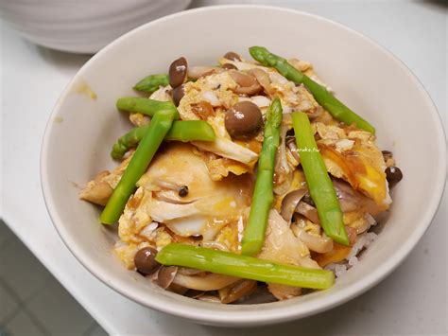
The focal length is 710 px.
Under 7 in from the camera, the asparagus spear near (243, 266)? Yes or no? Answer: no
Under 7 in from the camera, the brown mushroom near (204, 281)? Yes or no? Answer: no
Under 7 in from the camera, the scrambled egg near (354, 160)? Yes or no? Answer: no
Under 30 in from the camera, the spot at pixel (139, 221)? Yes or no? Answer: yes
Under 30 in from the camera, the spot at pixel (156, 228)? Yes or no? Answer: yes
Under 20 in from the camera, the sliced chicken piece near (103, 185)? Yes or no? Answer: yes
